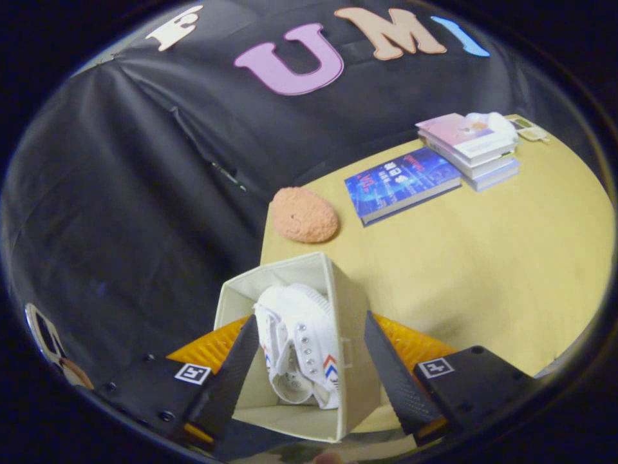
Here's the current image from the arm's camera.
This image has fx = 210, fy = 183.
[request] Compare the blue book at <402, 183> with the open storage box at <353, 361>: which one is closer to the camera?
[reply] the open storage box
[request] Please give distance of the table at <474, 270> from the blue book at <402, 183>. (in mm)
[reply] 275 mm
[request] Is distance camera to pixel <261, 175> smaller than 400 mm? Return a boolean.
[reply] false
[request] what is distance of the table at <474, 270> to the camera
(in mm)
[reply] 280 mm
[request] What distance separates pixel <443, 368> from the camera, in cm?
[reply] 5.7 cm
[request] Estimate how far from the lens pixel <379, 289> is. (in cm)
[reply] 36.4 cm
